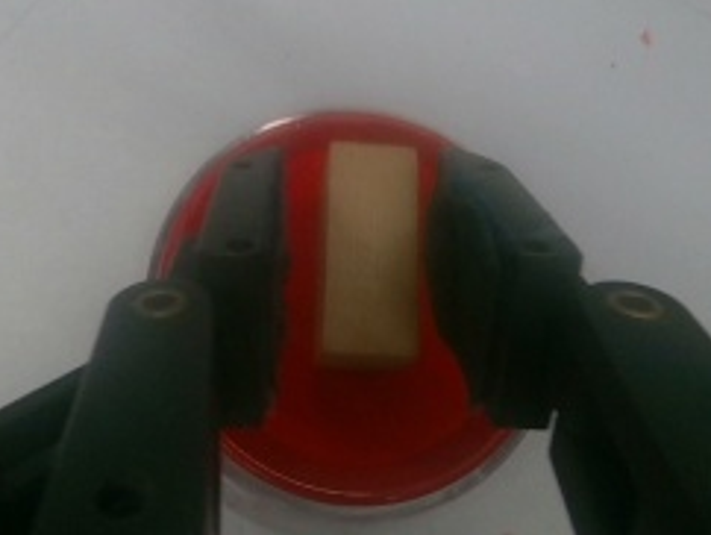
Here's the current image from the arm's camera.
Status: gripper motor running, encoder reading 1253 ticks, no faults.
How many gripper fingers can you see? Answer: I can see two gripper fingers.
What's the end-to-end length of the small wooden block at <371, 254>, in cm? Answer: about 3.2 cm
To grasp the small wooden block at <371, 254>, what opening width is needed, in cm? Answer: about 1.4 cm
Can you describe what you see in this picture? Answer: A tan rectangular block sits on a round red object with a clear rim on a white surface, between two dark gripper fingers.
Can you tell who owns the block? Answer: No, I can't tell who owns it from the picture.
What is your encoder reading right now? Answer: 1253 ticks.
